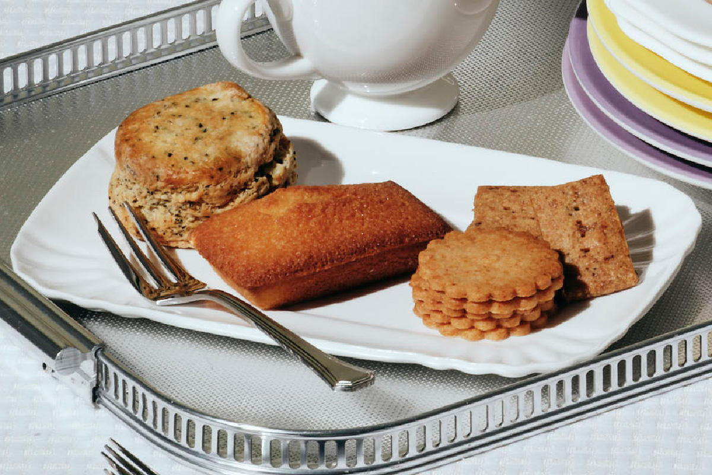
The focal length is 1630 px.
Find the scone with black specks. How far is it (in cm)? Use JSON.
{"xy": [197, 159], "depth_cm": 60.8}
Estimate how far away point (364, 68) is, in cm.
66.8
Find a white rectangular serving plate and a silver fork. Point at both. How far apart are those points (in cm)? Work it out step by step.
White rectangular serving plate: at (374, 306), depth ~ 58.7 cm
Silver fork: at (200, 292), depth ~ 58.3 cm
Offset in the image plane ~ 6.2 cm
Depth offset = 58.7 - 58.3 = 0.4 cm
Total distance = sqrt(offset in the image plane**2 + depth offset**2) = sqrt(6.2**2 + 0.4**2) = 6.2 cm
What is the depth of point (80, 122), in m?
0.711
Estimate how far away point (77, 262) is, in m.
0.606
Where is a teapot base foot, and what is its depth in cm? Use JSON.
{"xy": [385, 105], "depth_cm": 69.3}
